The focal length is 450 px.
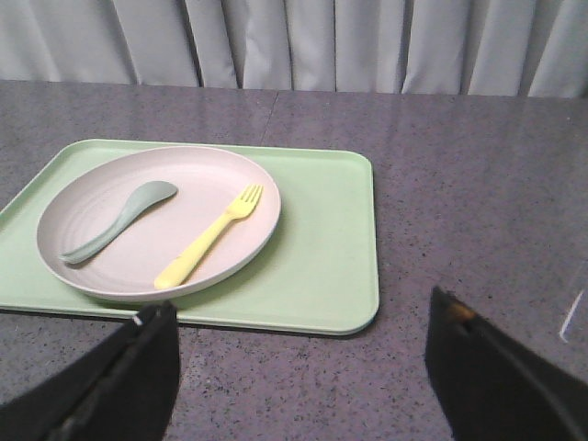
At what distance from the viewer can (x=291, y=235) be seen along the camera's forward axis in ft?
1.454

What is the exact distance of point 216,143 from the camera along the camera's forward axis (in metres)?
0.592

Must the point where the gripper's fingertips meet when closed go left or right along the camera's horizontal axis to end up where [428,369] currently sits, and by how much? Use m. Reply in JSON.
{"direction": "right", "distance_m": 0.032}

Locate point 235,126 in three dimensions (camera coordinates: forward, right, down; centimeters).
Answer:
(63.1, -7.7, -11.6)

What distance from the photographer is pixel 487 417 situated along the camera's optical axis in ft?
0.277

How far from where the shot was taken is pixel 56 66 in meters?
0.759

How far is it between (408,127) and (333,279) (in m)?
0.311

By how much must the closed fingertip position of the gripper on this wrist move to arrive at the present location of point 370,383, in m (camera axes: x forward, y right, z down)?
(0.205, 0.053, 0.091)

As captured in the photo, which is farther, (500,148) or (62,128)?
(62,128)

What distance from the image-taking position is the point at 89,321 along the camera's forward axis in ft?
1.209

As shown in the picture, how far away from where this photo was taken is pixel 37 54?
2.463 ft

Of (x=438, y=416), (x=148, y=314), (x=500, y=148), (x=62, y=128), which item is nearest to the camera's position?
(x=148, y=314)

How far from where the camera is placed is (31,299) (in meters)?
0.383

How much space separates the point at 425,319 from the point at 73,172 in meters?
0.424

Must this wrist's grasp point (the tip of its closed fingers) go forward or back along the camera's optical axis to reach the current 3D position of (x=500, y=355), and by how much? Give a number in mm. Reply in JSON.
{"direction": "back", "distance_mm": 34}

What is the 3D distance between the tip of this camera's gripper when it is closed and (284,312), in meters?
0.257

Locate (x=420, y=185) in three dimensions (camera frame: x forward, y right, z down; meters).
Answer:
(0.512, 0.146, -0.028)

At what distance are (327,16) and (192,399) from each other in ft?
1.813

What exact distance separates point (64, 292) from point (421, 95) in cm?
56.0

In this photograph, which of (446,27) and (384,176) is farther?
(446,27)

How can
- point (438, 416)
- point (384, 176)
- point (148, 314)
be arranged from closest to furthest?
point (148, 314)
point (438, 416)
point (384, 176)

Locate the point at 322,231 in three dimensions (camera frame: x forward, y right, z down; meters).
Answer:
(0.446, 0.032, 0.022)

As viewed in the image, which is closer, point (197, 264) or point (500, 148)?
point (197, 264)

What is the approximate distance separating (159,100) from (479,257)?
51.4 cm

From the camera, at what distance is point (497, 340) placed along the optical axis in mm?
88

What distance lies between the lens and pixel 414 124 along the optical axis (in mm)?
628

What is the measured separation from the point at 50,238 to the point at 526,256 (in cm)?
43.7
